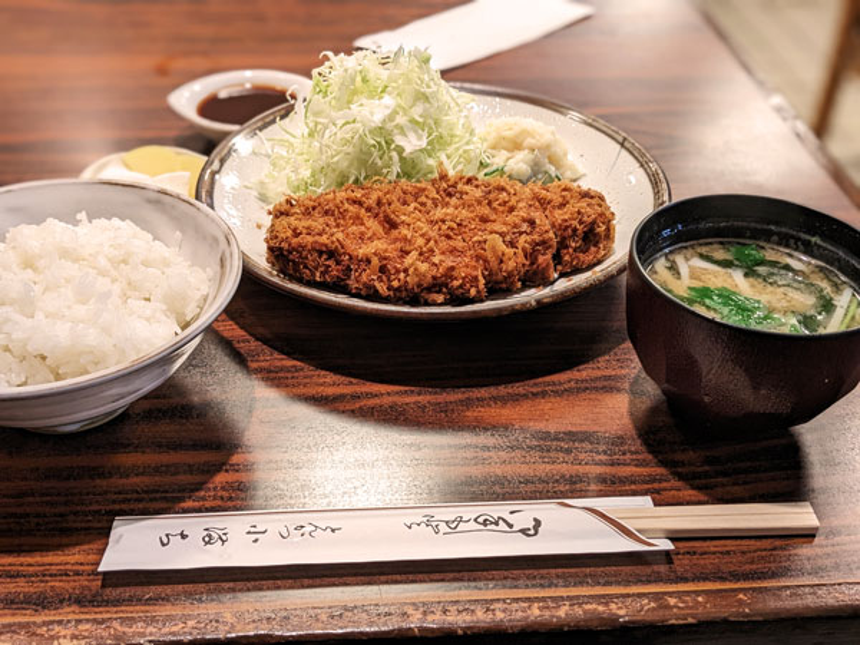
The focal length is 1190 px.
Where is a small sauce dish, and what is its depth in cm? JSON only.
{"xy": [234, 98], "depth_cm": 66.3}
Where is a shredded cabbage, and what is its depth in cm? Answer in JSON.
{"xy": [371, 126], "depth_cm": 56.1}
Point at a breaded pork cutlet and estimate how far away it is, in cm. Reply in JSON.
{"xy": [426, 238], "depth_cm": 49.5}
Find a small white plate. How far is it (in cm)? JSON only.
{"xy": [579, 135], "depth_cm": 59.8}
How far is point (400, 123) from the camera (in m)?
0.567
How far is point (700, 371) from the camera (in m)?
0.423
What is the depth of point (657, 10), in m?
0.826
